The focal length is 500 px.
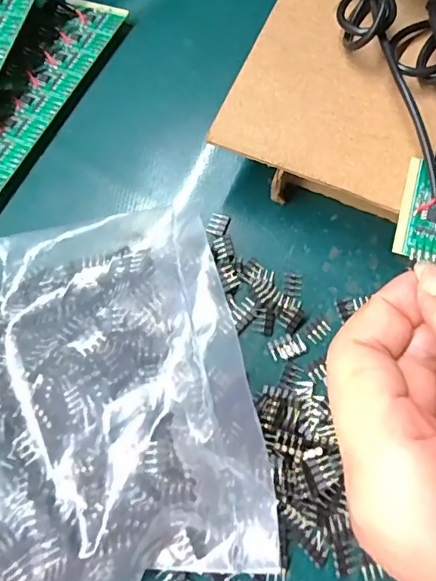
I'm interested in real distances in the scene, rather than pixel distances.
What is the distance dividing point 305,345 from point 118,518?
0.08m

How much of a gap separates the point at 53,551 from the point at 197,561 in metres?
0.04

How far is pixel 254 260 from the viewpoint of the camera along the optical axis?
0.20 meters

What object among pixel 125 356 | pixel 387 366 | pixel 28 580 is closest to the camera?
pixel 387 366

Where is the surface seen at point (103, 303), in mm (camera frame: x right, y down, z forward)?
(-40, 1, 196)

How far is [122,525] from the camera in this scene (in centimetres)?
17.0

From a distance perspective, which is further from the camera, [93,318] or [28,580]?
[93,318]

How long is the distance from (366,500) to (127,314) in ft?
0.34

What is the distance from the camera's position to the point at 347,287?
7.84 inches

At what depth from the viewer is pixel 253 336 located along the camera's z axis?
198mm

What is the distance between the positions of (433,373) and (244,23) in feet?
0.62

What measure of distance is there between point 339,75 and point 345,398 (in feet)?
0.40

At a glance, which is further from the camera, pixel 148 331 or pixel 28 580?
pixel 148 331

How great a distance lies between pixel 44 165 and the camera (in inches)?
8.93

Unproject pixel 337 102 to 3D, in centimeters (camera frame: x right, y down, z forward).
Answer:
(4.7, -7.5, 18.0)

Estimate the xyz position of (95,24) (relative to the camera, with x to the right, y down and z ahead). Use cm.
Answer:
(-6.0, -13.4, 23.3)

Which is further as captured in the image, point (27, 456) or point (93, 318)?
point (93, 318)

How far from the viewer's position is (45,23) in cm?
23.7

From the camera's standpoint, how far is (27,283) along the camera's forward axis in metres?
0.20

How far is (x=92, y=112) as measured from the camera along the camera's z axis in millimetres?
230

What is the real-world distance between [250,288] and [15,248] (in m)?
0.09

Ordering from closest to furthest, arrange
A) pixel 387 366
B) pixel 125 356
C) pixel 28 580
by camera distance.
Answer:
pixel 387 366, pixel 28 580, pixel 125 356

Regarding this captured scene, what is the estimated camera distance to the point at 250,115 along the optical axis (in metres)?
0.18
